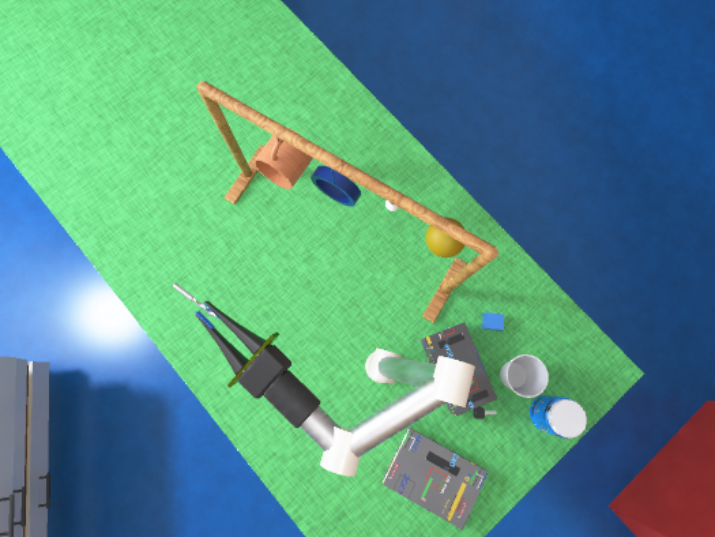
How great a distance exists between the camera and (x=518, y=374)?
115.8cm

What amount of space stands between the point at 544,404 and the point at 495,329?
0.181 metres

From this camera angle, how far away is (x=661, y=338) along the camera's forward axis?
2013mm

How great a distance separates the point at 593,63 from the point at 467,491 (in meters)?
1.948

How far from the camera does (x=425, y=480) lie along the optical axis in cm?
108.5

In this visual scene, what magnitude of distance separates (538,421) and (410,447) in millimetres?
273

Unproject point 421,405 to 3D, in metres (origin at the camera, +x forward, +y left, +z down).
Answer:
(0.727, -0.089, 0.191)

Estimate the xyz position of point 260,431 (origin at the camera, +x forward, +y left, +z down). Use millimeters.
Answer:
(1129, 210, 353)

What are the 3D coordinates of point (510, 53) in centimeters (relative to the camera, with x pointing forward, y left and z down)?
(223.4, -66.8, -93.9)

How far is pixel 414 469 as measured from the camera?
3.572 ft

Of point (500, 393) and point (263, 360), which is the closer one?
point (263, 360)

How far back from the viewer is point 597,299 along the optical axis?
2.037m

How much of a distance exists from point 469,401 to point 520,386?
14.7cm

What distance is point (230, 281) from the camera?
118.9 cm

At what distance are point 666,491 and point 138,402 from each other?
1853mm

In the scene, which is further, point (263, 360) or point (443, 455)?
point (443, 455)

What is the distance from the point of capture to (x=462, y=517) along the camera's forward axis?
3.521 feet

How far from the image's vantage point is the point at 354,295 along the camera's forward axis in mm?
1188

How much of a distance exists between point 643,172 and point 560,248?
49.6 centimetres

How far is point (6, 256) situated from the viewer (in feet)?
6.649
